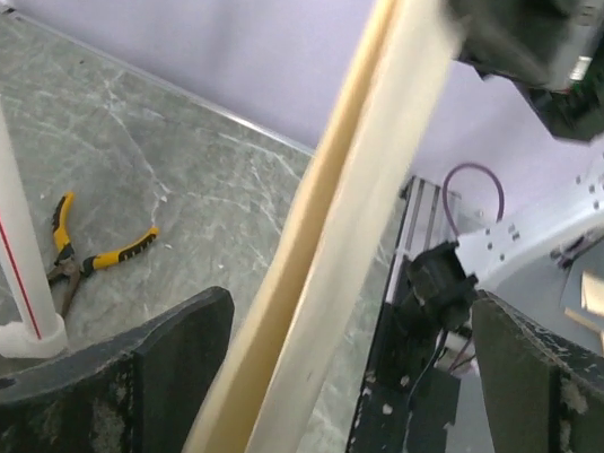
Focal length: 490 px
less depth (the surface at <5, 406> vs the letter seen at <344, 215>): the surface at <5, 406>
the surface at <89, 105> depth (from camera): 29 inches
distance from the letter seen at <344, 215> to the surface at <591, 333>: 31 inches
the surface at <183, 442> z-depth: 4 inches
the surface at <569, 194> distance from viewpoint: 19 inches
farther one between the surface at <101, 43> and the surface at <491, 29>: the surface at <101, 43>
the surface at <591, 333> distance from lens: 29 inches
